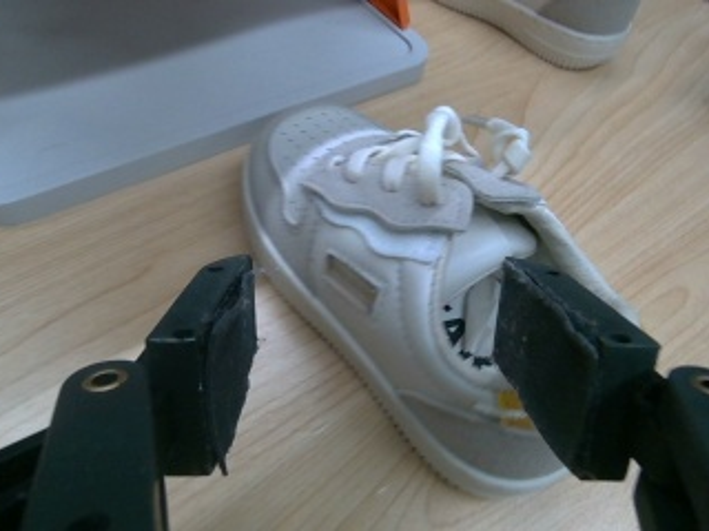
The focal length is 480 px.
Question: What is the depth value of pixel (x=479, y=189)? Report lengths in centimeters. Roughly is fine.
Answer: About 13 centimeters.

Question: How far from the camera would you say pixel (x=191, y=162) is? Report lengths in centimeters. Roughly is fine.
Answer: About 21 centimeters.

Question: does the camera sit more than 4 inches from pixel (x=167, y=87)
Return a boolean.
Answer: True

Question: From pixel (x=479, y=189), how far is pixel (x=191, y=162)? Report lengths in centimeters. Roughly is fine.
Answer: About 14 centimeters.

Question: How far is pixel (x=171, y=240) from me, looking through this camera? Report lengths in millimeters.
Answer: About 190 millimeters.

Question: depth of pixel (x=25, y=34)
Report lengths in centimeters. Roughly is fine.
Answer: About 23 centimeters.

